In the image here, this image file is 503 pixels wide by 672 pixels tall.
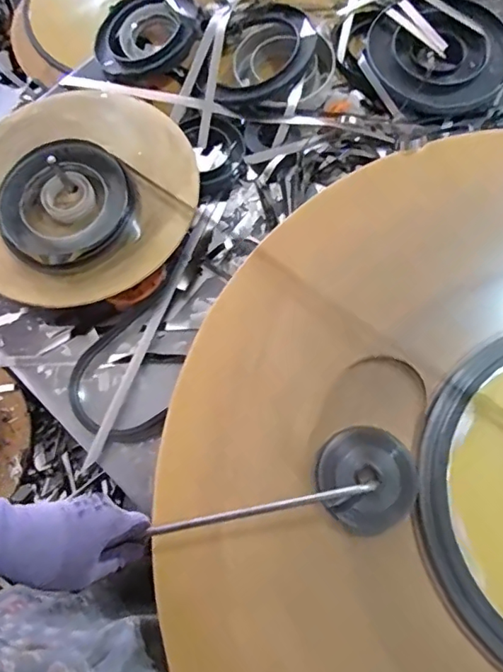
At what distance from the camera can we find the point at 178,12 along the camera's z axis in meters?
0.694

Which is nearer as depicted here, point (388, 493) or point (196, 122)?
point (388, 493)

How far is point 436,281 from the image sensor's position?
539 mm

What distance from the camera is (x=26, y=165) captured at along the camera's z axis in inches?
23.48

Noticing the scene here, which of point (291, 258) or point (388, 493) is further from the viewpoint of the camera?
point (291, 258)

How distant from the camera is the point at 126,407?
587mm

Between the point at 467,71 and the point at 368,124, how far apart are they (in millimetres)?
154

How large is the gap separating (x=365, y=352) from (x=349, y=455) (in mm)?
105

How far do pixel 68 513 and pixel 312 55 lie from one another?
1.973 feet

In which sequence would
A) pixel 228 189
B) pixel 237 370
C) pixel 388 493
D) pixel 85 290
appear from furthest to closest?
pixel 228 189
pixel 85 290
pixel 237 370
pixel 388 493

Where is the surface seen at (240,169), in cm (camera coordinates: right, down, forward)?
(-1.4, -21.5, 66.7)

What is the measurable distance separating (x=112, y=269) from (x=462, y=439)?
411 mm

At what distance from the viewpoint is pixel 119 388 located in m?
0.577

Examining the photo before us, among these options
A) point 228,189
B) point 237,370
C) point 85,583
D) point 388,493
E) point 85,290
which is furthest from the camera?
point 228,189

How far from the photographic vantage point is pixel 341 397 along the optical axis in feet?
1.665

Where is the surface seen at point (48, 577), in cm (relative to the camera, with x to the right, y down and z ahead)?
(-15.0, 17.9, 38.4)

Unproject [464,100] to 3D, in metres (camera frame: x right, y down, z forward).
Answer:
(0.281, -0.310, 0.669)

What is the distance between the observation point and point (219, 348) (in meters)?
0.522

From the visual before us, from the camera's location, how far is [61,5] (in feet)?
2.997

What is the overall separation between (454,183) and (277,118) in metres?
0.241

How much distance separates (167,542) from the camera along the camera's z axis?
48.3 cm

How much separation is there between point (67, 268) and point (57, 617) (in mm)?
358

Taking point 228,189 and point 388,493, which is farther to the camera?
point 228,189
